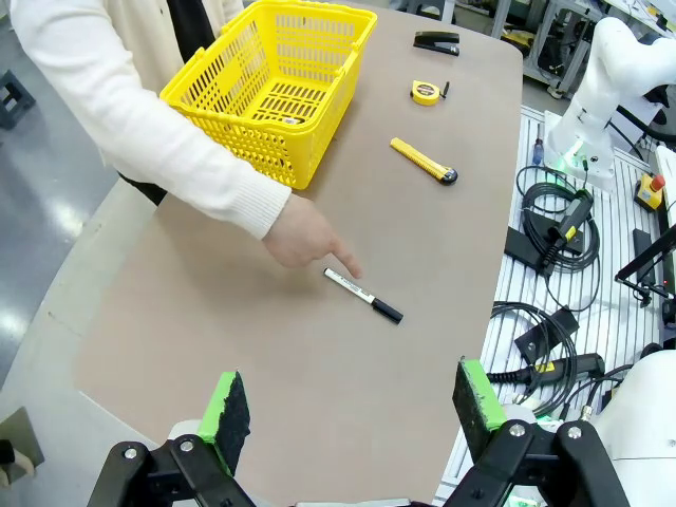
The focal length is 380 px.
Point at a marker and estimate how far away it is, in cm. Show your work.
Pixel: (383, 308)
Endpoints: (324, 269), (401, 320)
Apparent size = √((401 - 324)² + (320 - 269)²) = 92 px
Physical size ≈ 13.9 cm
Distance from the camera = focal length × physical size / apparent size = 380 × 13.9 / 92 = 57.4 cm
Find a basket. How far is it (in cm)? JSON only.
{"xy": [268, 90], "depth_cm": 76.7}
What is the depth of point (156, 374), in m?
0.513
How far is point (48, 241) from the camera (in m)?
1.648
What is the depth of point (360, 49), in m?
0.568
